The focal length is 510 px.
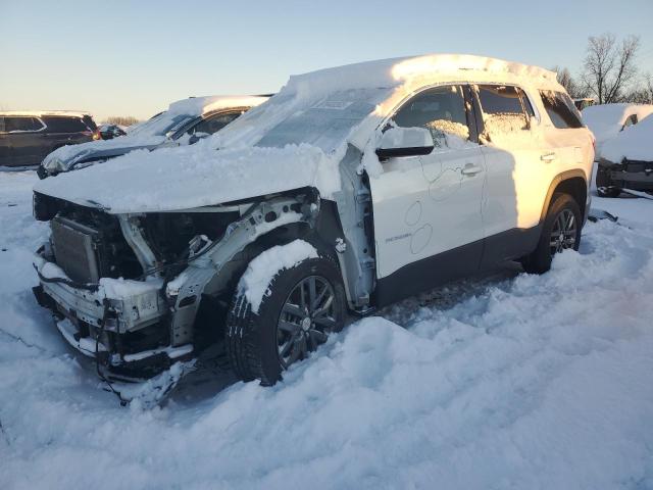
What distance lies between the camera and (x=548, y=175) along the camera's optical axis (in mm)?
4465

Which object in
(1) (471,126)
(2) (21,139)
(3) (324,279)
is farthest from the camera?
(2) (21,139)

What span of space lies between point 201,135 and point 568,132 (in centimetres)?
404

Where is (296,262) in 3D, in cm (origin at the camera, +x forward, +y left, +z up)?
(283, 17, -10)

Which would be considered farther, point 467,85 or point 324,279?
point 467,85

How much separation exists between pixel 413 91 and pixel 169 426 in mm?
2611

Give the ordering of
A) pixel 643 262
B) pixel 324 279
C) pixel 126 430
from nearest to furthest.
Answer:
pixel 126 430, pixel 324 279, pixel 643 262

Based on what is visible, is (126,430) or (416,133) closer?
(126,430)

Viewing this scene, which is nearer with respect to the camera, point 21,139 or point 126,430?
point 126,430

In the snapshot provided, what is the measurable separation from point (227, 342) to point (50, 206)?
5.57 feet

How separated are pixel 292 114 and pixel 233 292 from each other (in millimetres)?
1749

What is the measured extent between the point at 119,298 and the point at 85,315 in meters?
0.36

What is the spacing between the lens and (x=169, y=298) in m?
2.52

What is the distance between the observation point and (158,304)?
101 inches

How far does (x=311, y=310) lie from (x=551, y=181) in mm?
2757

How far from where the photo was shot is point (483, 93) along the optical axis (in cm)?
399

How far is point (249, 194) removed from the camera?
2.63 meters

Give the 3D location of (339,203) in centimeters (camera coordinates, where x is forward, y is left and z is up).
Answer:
(311, -8, 25)

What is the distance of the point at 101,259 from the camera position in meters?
2.71

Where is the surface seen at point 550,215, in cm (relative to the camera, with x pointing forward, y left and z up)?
(463, -205, 27)

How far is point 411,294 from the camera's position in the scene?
3557mm

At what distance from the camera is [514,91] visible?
4355 millimetres

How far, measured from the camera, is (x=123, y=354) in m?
2.60
